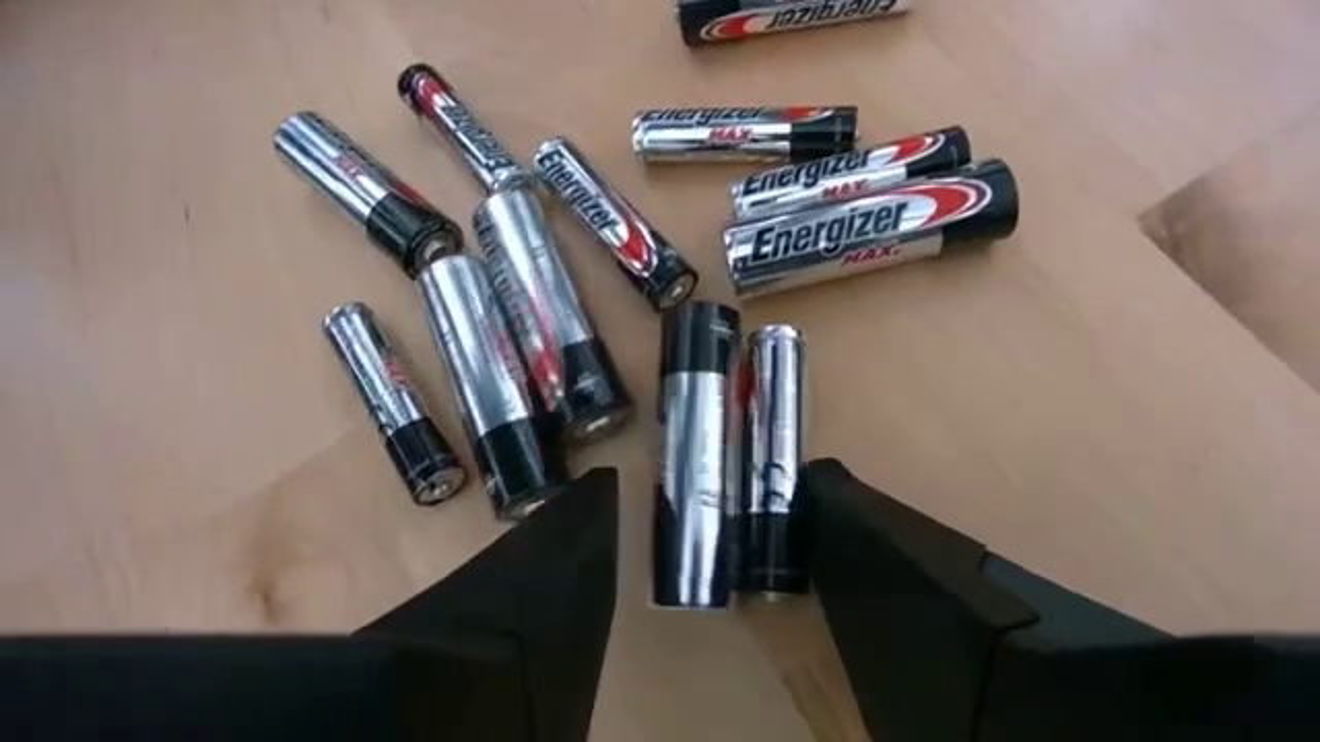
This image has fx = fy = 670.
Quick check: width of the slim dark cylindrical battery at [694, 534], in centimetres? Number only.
1.1

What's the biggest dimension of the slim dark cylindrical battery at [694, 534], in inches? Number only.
1.9

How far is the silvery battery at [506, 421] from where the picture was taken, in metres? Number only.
0.111

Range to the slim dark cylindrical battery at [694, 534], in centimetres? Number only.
10.1

